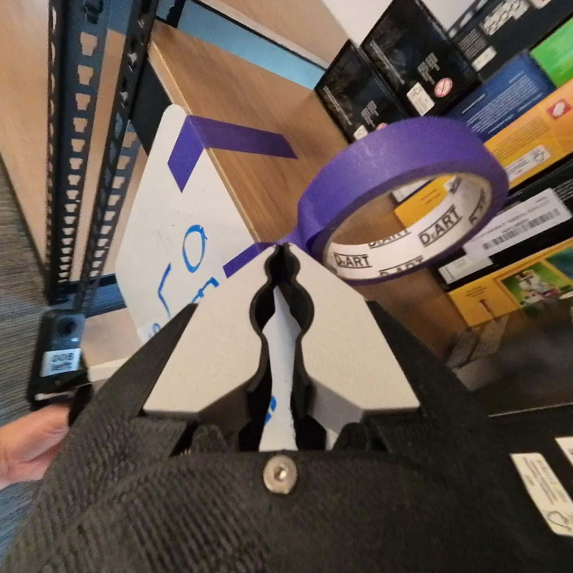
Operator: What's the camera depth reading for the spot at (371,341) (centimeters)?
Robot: 8.2
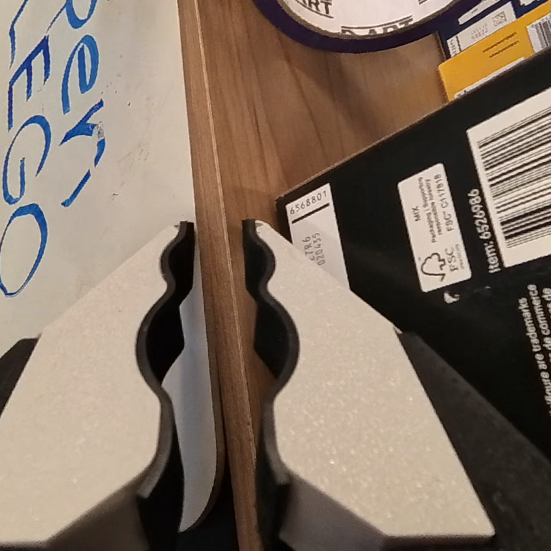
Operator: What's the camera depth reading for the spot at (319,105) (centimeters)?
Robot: 21.0
